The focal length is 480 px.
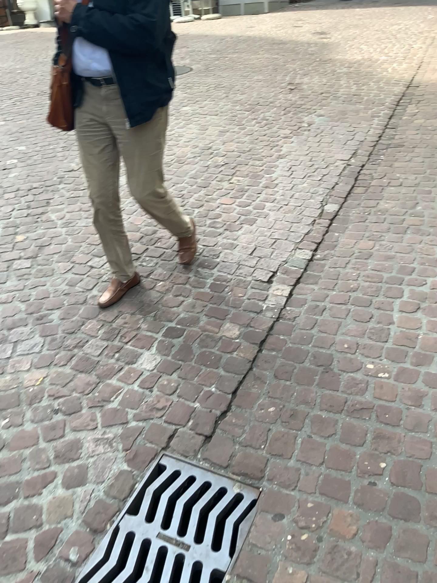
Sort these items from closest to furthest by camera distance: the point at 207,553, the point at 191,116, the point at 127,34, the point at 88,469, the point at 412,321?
1. the point at 207,553
2. the point at 88,469
3. the point at 127,34
4. the point at 412,321
5. the point at 191,116

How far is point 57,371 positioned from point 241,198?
1757mm

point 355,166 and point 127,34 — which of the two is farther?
point 355,166

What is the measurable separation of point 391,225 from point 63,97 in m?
1.86

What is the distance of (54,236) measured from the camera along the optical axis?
2.97 metres

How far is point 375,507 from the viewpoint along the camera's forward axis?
1.40 metres

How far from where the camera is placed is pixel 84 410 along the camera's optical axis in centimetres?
182

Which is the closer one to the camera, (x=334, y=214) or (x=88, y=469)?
(x=88, y=469)

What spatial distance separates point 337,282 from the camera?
238 centimetres

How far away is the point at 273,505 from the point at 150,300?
1.18 m

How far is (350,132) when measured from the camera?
4.16 metres

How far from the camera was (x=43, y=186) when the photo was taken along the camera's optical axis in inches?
142

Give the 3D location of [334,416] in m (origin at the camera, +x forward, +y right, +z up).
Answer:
(1.70, 0.41, -0.46)

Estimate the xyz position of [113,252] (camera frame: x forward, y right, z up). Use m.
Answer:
(2.37, -0.51, 0.16)

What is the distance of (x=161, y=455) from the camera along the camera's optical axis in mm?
1659

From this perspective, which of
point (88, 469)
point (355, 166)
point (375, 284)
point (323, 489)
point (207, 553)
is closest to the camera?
point (207, 553)

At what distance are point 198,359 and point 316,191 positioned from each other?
174 cm

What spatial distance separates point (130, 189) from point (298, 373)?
111 centimetres

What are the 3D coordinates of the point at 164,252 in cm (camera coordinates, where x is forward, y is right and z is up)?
(271, -30, 18)

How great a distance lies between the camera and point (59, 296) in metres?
2.43

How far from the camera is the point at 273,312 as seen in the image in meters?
2.24

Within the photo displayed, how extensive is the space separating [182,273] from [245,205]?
86 centimetres

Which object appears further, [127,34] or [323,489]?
[127,34]
